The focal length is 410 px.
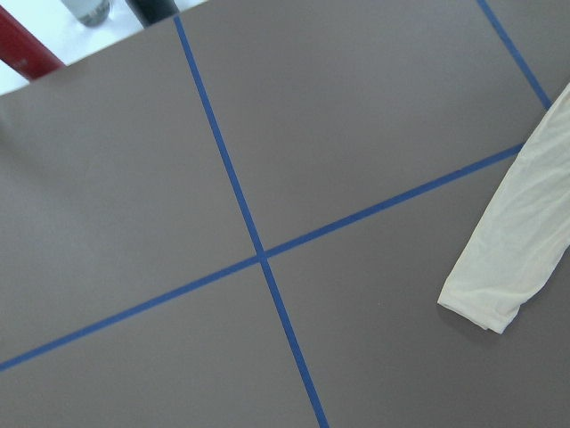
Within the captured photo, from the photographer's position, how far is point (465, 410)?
44.3 cm

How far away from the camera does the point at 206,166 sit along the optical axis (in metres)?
0.57

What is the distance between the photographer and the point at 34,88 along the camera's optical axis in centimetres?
64.7

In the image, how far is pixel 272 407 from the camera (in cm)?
47.4

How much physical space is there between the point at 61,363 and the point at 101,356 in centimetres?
5.4

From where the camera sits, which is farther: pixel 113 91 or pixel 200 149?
pixel 113 91

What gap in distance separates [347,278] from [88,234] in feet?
1.17

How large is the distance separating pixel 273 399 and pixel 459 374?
20.8 cm

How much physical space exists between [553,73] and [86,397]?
71.1 centimetres

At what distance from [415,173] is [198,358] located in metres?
0.35

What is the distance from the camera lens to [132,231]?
1.832ft

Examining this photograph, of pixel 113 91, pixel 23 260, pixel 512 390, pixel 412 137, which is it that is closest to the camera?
pixel 512 390

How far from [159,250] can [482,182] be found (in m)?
0.41

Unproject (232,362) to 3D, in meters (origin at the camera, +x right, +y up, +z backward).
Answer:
(-0.063, -0.174, -0.494)

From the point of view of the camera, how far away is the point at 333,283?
1.635 feet

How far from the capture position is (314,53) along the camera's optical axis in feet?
1.92

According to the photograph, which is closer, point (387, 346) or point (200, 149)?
point (387, 346)

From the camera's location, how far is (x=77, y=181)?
23.32 inches

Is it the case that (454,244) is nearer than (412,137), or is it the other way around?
(454,244)

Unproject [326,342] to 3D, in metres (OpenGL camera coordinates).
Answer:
(0.048, -0.147, -0.483)

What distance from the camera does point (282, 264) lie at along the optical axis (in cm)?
51.4

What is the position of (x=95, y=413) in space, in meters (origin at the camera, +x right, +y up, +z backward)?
(-0.232, -0.240, -0.504)

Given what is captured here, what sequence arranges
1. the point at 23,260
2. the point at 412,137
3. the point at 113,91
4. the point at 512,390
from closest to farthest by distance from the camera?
the point at 512,390, the point at 412,137, the point at 23,260, the point at 113,91
